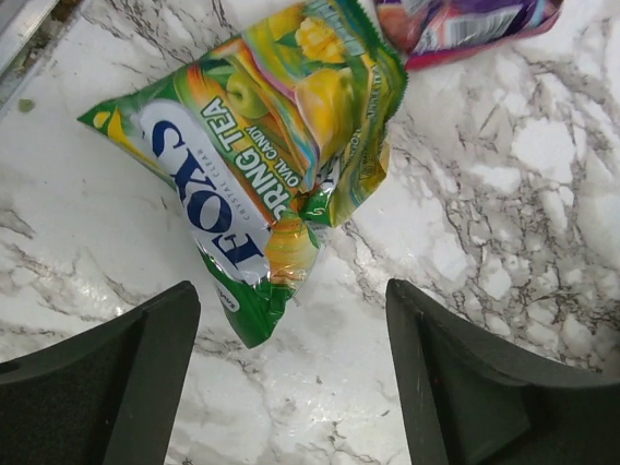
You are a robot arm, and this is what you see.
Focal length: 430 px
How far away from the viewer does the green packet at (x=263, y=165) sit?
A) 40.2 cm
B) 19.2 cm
B
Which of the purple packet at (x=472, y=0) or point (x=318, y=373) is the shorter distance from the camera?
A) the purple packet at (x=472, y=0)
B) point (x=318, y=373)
A
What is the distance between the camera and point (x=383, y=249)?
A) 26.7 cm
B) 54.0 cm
A
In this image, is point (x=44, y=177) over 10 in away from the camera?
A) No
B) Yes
A
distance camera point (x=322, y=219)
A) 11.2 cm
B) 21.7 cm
B
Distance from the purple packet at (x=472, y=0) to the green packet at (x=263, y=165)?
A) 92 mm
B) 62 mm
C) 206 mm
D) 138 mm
D
